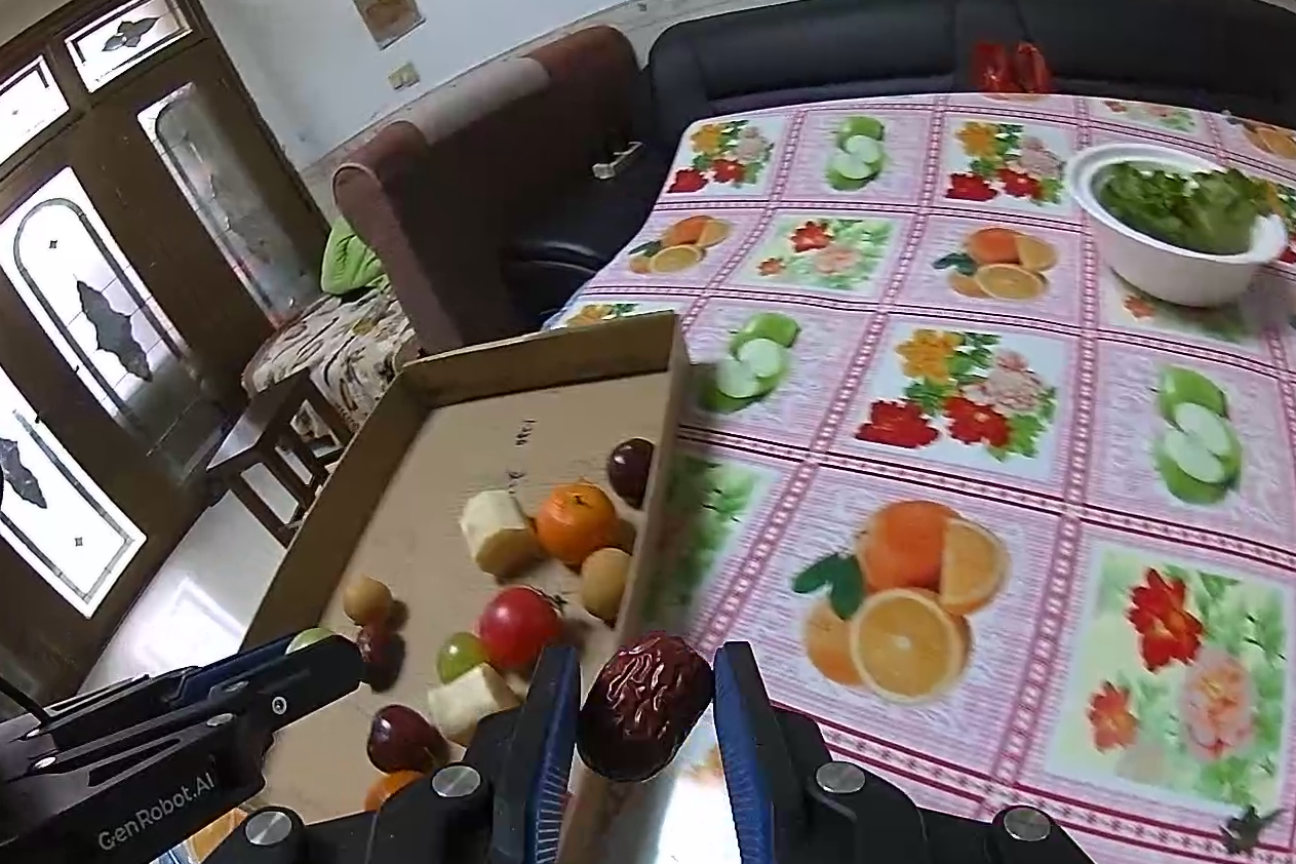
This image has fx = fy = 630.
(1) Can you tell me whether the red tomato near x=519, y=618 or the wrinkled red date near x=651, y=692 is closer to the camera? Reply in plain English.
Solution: Out of the red tomato near x=519, y=618 and the wrinkled red date near x=651, y=692, closest to the camera is the wrinkled red date.
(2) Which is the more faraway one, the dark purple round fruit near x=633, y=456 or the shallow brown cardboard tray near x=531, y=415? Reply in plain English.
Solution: Of the pair the dark purple round fruit near x=633, y=456 and the shallow brown cardboard tray near x=531, y=415, the one farther out is the shallow brown cardboard tray.
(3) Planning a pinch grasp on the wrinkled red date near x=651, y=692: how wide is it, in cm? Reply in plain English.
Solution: The wrinkled red date near x=651, y=692 is roughly 2.1 centimetres across.
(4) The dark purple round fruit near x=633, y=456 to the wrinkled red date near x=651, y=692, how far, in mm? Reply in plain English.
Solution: The distance separating the dark purple round fruit near x=633, y=456 and the wrinkled red date near x=651, y=692 is roughly 185 millimetres.
